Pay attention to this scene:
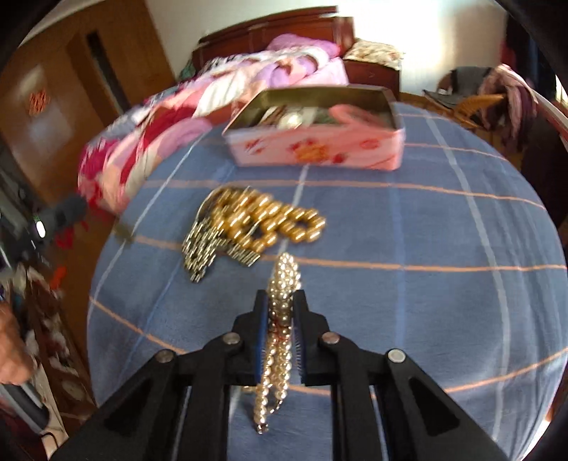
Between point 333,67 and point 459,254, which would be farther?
point 333,67

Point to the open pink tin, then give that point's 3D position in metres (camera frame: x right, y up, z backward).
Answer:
(320, 151), at (0.044, 0.094, -0.208)

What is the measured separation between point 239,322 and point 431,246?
0.15 m

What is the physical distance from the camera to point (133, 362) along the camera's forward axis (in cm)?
12.4

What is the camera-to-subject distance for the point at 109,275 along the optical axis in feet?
0.60

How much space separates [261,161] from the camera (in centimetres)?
24.1

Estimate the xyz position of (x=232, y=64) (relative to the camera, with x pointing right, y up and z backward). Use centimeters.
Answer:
(-31.5, 124.4, -112.5)

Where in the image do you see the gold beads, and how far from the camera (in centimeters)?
[270, 220], 17.3 centimeters

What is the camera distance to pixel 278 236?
17.6 centimetres

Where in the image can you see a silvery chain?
(201,254)

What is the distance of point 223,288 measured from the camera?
0.16 metres

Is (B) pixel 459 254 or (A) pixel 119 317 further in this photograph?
(A) pixel 119 317

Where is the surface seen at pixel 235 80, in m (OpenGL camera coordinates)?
(-0.175, 0.672, -0.709)

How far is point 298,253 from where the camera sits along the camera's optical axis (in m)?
0.16

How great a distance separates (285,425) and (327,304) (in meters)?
0.08

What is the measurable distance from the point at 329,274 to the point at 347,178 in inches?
4.15

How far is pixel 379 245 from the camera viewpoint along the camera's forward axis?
5.98 inches

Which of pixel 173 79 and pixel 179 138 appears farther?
pixel 173 79

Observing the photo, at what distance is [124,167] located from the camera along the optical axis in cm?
67.4

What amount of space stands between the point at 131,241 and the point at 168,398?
214 mm
